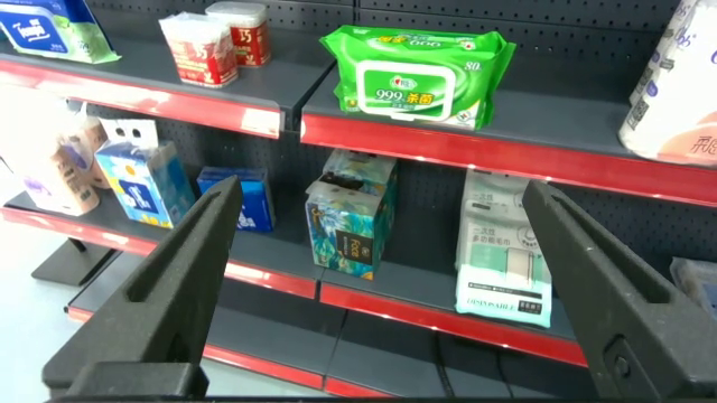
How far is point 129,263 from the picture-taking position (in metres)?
1.22

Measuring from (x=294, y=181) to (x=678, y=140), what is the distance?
761mm

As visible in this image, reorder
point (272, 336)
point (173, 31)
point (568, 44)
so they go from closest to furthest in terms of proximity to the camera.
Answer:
point (173, 31) < point (568, 44) < point (272, 336)

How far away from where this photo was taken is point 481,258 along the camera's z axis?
0.72m

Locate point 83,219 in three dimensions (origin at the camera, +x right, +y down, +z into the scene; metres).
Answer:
(-0.647, 0.031, 0.855)

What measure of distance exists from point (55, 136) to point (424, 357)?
1.03 m

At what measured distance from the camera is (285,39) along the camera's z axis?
68.5 centimetres

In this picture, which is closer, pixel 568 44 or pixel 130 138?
pixel 568 44

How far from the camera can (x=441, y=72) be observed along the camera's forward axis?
411mm

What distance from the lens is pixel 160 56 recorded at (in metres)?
0.60

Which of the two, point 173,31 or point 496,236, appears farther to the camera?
point 496,236

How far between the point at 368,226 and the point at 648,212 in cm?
62.7

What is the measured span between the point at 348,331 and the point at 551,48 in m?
0.83

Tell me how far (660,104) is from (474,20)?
342mm

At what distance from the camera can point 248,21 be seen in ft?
1.77

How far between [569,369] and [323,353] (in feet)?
2.20

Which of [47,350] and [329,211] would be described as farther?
[47,350]

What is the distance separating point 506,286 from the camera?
70.3cm

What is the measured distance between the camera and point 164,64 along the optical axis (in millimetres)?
579

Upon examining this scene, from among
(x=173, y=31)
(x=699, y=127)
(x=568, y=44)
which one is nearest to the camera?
(x=699, y=127)

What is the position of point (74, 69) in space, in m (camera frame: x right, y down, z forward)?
(-0.436, -0.208, 0.559)

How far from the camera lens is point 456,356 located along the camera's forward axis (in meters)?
1.01

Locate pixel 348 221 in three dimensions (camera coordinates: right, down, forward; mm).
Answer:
(-21, 26, 662)
